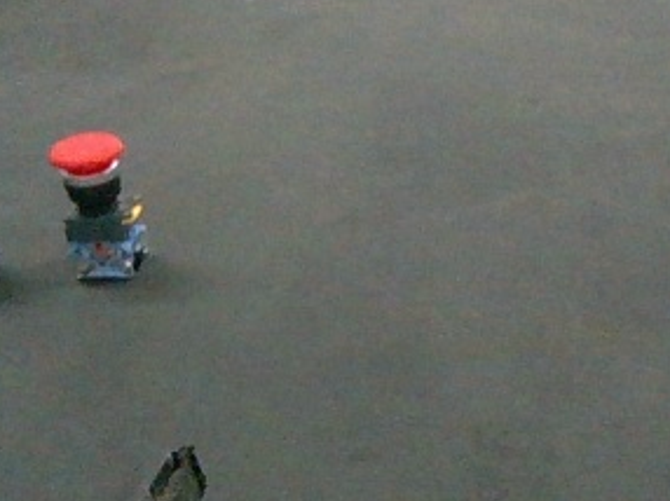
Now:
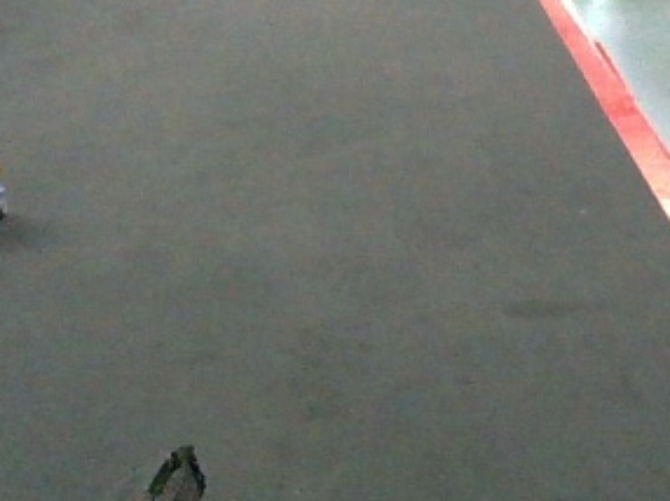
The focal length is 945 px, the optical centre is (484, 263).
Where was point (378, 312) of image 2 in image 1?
[560, 409]
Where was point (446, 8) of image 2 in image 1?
[608, 31]
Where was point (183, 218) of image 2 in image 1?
[335, 272]
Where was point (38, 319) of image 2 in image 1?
[179, 390]
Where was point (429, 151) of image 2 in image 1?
[603, 202]
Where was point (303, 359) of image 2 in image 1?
[476, 467]
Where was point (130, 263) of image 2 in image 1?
[278, 325]
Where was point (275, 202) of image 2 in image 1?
[435, 257]
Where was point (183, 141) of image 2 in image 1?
[333, 176]
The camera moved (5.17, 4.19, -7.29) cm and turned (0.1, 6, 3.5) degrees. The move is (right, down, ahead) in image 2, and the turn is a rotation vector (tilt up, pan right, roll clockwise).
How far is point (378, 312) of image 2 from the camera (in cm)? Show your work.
In image 1: (560, 409)
Lens distortion: small
Without the rotation = (560, 409) rotated by (-0.1, -6, -3.5) degrees = (470, 408)
Shift in y = 408 - 312 = 96 px
Pixels from centre = 408 - 263 = 145 px
Depth = (focal length * move down - pixels from centre * move ahead) / shift = (945 * 4.19 - 145 * (-7.29)) / 96 = (3959.55 - (-1057.05)) / 96 = 5016.6 / 96 = 52.3 cm
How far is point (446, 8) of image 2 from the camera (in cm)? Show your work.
In image 1: (608, 31)
Lens distortion: small
Without the rotation = (608, 31) rotated by (-0.1, -6, -3.5) degrees = (494, 30)
Shift in x = 494 - 446 = 48 px
Pixels from centre = 494 - 484 = 10 px
Depth = (focal length * move right - pixels from centre * move ahead) / shift = (945 * 5.17 - 10 * (-7.29)) / 48 = (4885.65 - (-72.9)) / 48 = 4958.55 / 48 = 103.3 cm
